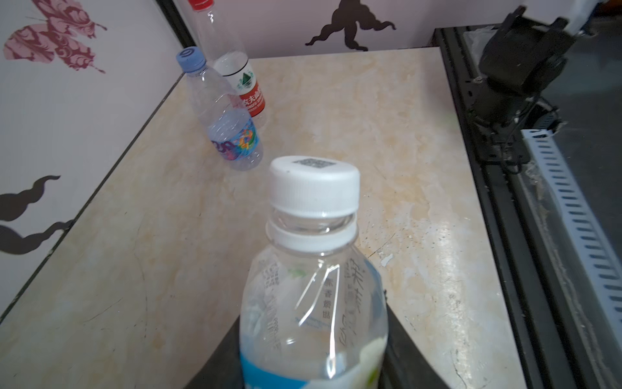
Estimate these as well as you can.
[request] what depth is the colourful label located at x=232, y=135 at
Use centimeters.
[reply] I'd estimate 34.8 cm.
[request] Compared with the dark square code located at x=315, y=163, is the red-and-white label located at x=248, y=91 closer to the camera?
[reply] no
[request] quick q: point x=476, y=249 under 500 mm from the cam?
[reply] yes
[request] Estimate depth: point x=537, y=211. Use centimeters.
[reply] Somewhere near 30.2 cm.
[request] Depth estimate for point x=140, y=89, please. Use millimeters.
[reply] Maybe 566 mm.
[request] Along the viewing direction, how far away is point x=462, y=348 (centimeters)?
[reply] Estimated at 24.0 cm.
